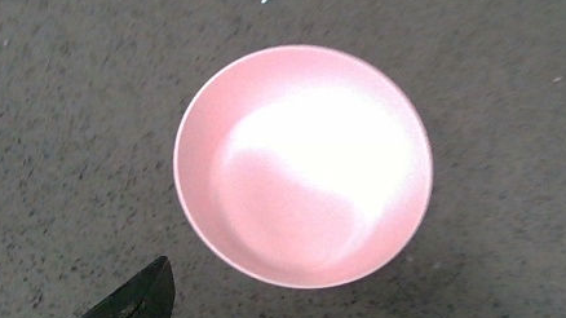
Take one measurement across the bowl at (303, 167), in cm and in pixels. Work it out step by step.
Real size ~ 12.1 cm
Opposite edges: (173, 166), (432, 166)
Size in pixels = 432 - 173 = 259 px
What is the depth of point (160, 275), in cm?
9.3
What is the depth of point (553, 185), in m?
0.311
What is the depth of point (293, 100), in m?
0.282
